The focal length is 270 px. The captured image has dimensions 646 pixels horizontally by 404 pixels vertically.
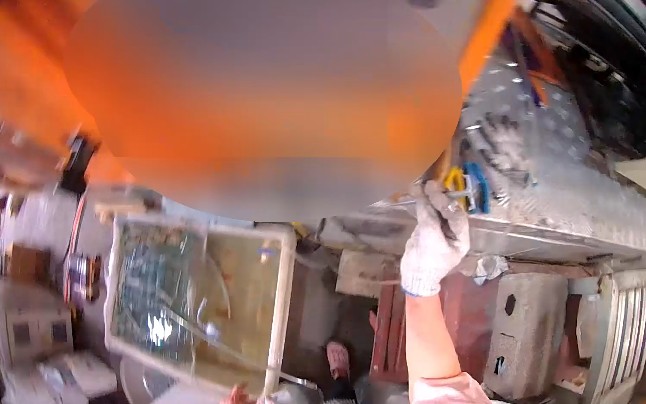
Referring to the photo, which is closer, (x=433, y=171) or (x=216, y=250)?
(x=433, y=171)

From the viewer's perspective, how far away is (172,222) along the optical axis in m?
1.135

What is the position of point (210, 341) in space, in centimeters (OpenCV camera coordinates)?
(-52.0, 62.0, 100.3)

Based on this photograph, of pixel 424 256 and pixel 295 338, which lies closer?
pixel 424 256

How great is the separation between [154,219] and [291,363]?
3.368 feet

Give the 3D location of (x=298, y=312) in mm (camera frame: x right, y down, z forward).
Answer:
(-126, 538, 1219)

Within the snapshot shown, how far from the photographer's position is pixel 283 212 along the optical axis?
1053 mm

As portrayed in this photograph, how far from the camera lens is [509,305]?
0.603 metres

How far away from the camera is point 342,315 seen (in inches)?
46.79

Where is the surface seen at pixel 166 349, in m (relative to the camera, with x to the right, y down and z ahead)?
(-0.796, 0.708, 0.993)

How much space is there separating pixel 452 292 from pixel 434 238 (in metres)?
0.557

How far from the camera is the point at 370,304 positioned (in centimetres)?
119.0

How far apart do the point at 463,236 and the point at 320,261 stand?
40.38 inches

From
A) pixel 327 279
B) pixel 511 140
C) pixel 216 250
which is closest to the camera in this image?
pixel 511 140

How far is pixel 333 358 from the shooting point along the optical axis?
105.9 cm

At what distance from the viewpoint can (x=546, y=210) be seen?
16.78 inches

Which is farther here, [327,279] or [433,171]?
[327,279]

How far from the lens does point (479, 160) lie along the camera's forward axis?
46.7 centimetres

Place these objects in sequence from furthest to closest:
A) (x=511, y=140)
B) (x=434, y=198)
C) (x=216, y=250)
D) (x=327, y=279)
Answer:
(x=327, y=279) > (x=216, y=250) > (x=511, y=140) > (x=434, y=198)

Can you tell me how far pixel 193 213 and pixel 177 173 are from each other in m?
0.213

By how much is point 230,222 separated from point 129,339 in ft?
3.134

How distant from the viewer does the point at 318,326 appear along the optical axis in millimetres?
1186

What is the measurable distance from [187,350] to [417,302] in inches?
46.04
